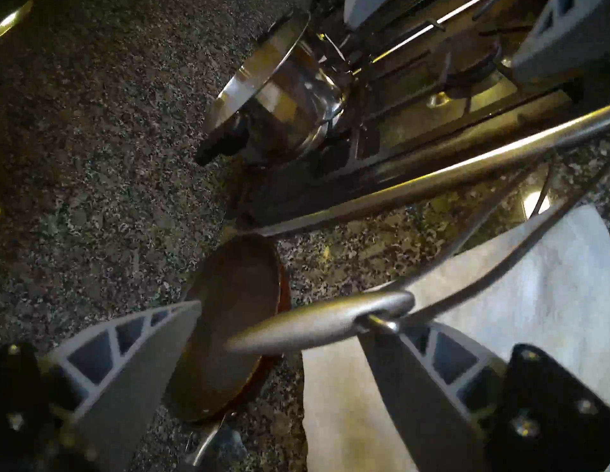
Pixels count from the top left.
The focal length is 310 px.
Operator: So how much further back is the spot at x=272, y=410 than the spot at x=449, y=341, then? A rough figure will do.
Robot: 18 centimeters.
Operator: Which is at a greater distance from the camera, the spot at x=67, y=71 or the spot at x=25, y=144?
Robot: The spot at x=67, y=71.
Operator: Quick one: depth of the spot at x=32, y=155? A rough figure will do.
Robot: 33 centimeters.
Operator: what is distance between the spot at x=449, y=341 and the spot at x=272, y=410
A rough figure will do.
Robot: 23 centimeters.
Operator: the depth at the spot at x=82, y=97? A rough figure will do.
Robot: 39 centimeters.
Operator: At what distance from the camera does the spot at x=434, y=14 appear? A rough figure will do.
Robot: 37 centimeters.
Operator: What's the distance between the spot at x=25, y=144 and the spot at x=32, y=155? A rough figure will do.
Robot: 2 centimeters.
